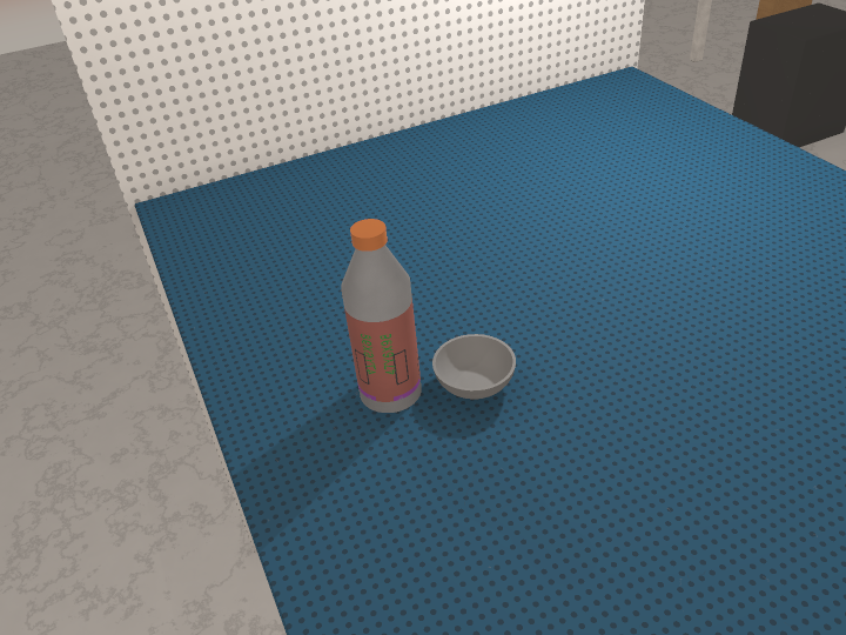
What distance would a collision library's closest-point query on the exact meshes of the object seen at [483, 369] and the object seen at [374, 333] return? About 13 mm
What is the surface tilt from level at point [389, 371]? About 90 deg
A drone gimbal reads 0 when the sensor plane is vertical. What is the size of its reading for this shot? About 39 deg
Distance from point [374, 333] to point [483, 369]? About 146 mm
